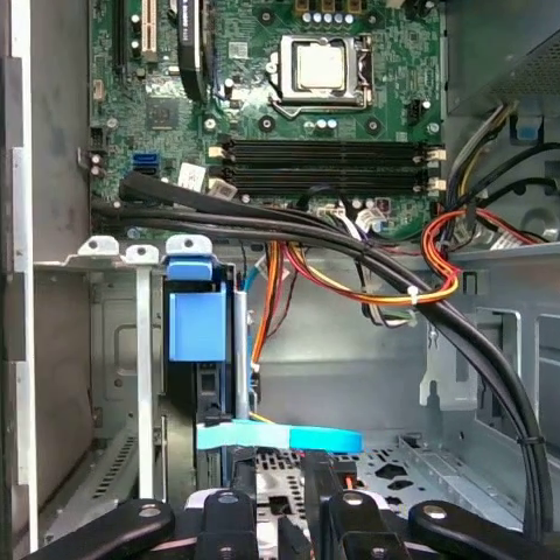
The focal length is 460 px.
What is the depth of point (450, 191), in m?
0.320
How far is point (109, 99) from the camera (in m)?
0.313
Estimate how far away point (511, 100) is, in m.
0.311
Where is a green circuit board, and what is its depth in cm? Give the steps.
Pixel: (141, 107)
Edge pixels: (91, 99), (440, 99)
Size in pixels = 440 - 91 = 349 px
True size: about 24.4 cm
Depth = focal length * true size / size in pixels = 460 * 24.4 / 349 = 32.2 cm
